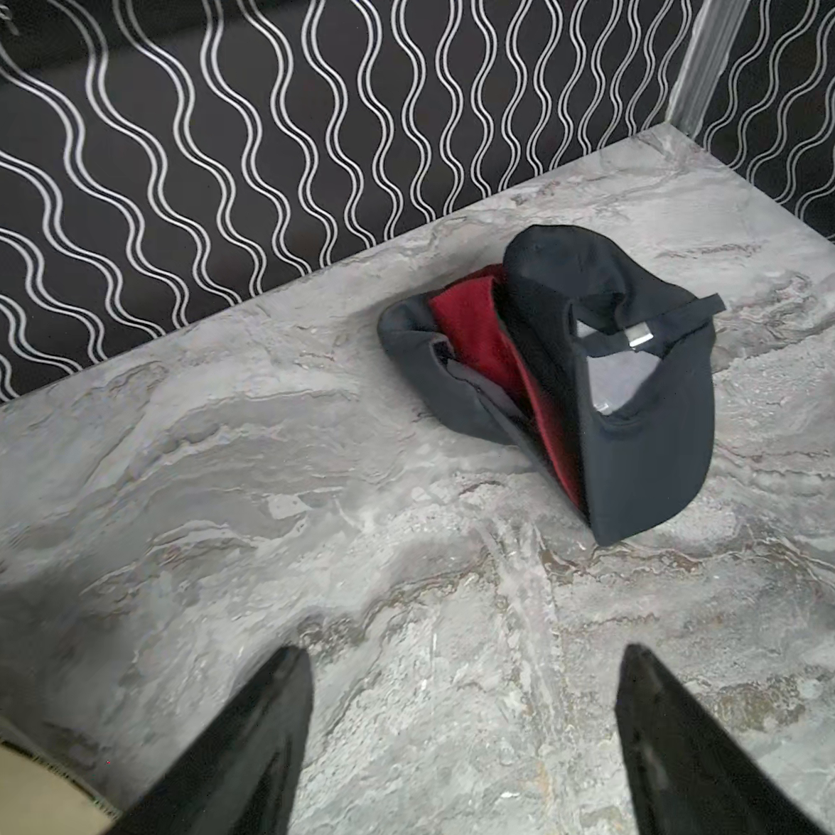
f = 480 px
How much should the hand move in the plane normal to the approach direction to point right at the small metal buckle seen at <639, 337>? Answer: 14.7 cm to the right, then 4.6 cm down.
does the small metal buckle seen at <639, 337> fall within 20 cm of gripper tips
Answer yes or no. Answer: No.
